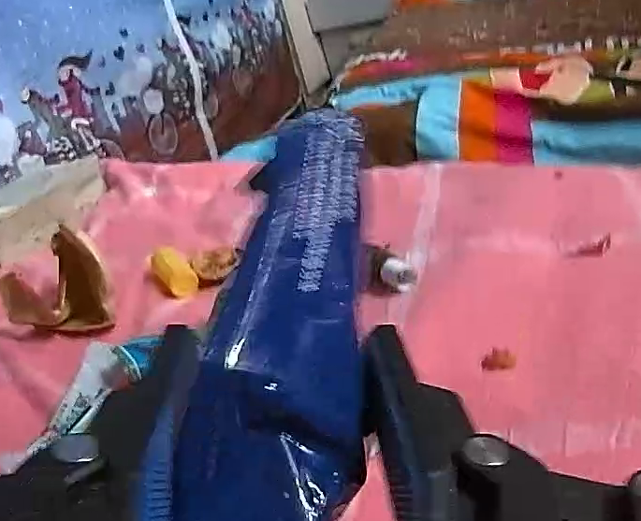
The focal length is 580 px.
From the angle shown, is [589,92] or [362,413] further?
[589,92]

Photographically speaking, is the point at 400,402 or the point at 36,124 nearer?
the point at 400,402

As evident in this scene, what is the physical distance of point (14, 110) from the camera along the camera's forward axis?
829 millimetres

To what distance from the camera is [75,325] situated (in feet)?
0.80

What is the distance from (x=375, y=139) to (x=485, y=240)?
1.214ft

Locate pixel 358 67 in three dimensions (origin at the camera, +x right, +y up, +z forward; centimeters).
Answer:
(7.6, 36.2, 104.6)

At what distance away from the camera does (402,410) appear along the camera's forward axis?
0.09 m

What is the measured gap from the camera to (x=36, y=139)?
2.857 ft

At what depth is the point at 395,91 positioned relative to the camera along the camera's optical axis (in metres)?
0.84

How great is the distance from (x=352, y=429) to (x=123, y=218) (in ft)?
1.00

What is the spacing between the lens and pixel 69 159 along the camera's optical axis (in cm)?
94.6

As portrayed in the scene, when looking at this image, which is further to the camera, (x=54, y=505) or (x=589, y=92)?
(x=589, y=92)

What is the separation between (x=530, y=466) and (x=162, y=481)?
0.177 ft

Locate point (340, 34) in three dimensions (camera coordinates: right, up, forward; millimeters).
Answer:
(85, 863, 2091)

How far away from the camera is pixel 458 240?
24.5 centimetres

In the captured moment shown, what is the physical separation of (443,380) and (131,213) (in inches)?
10.50

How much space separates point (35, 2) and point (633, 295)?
1009 millimetres

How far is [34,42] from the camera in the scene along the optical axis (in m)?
0.85

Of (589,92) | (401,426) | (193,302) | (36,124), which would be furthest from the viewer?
(36,124)

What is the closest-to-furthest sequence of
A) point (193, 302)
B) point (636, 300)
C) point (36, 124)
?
1. point (636, 300)
2. point (193, 302)
3. point (36, 124)

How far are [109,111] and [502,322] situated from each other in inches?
39.37

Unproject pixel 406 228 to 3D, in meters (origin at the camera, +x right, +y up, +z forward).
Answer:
(0.041, 0.015, 0.272)

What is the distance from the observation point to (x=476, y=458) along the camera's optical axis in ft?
0.26
